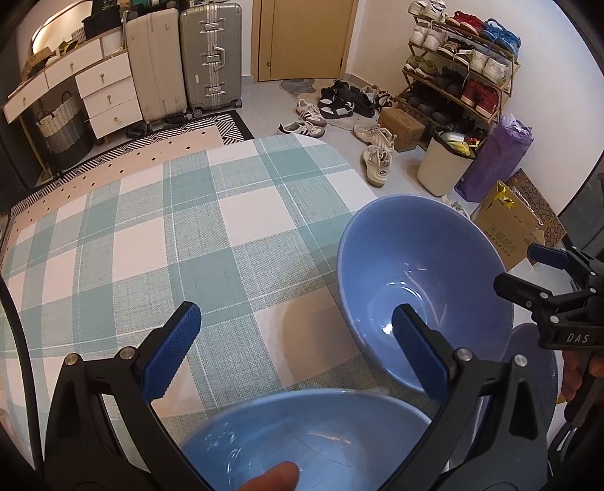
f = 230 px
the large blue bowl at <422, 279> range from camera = 0.248 m
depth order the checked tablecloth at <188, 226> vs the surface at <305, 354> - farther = The checked tablecloth at <188, 226>
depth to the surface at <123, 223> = 0.282 m
